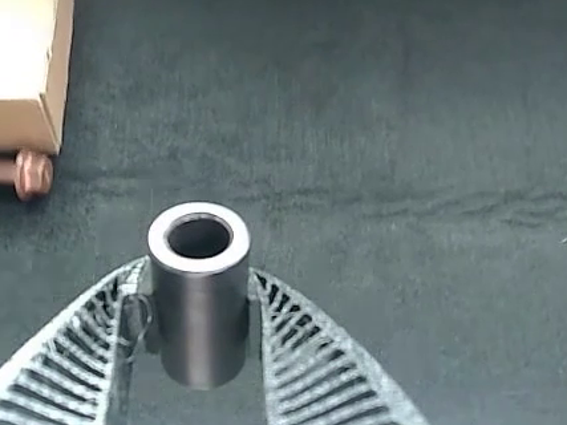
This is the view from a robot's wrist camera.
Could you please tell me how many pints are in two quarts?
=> Four pints.
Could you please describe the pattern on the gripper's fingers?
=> The fingers have a row of slanted ribs with gaps between them.
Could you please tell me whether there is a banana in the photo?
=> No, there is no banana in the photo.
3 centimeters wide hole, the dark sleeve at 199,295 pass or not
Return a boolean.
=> true
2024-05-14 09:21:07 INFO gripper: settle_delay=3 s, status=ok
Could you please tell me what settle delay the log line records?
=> The log line records a settle delay of 3 s.
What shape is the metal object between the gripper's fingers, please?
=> It is a hollow cylinder.
